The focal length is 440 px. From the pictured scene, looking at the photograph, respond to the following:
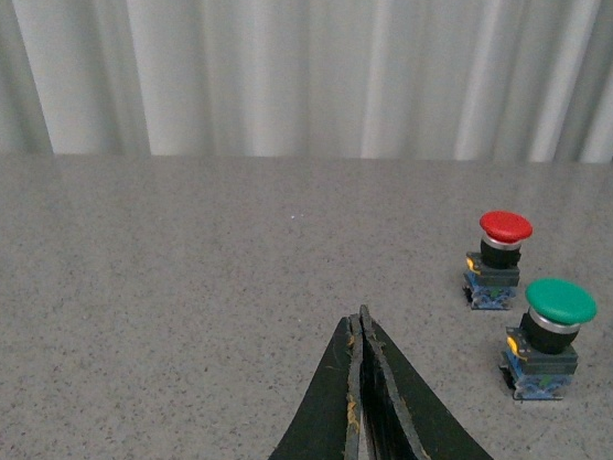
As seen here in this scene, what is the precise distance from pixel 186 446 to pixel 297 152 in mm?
496

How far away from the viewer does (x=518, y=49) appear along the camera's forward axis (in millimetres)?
607

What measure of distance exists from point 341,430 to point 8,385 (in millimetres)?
315

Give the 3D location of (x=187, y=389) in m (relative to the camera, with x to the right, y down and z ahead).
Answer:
(-0.078, 0.105, 0.289)

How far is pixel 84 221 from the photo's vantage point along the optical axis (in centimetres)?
49.7

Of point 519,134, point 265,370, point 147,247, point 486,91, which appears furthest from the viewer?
point 519,134

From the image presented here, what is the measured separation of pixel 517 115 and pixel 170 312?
57.0 centimetres

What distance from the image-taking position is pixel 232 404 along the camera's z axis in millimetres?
279

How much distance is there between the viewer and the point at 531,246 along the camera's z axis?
450mm

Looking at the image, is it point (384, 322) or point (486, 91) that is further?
point (486, 91)

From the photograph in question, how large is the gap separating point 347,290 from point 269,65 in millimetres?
370

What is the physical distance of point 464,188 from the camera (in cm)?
58.1

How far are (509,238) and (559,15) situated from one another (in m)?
0.43

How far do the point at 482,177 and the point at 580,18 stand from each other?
9.12 inches

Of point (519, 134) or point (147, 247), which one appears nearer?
point (147, 247)

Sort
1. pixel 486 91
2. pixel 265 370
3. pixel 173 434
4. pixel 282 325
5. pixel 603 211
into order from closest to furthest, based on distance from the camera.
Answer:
pixel 173 434 → pixel 265 370 → pixel 282 325 → pixel 603 211 → pixel 486 91

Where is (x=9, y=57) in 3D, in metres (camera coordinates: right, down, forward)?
(-0.428, -0.248, 0.632)

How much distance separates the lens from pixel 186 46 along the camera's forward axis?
0.61 metres

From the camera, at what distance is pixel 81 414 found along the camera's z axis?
273 millimetres

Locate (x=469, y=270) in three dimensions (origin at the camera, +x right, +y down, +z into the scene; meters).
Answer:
(0.138, 0.035, 0.370)

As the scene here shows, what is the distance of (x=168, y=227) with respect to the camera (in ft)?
1.58

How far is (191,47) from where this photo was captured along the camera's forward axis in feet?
2.01

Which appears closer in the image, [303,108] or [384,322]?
[384,322]
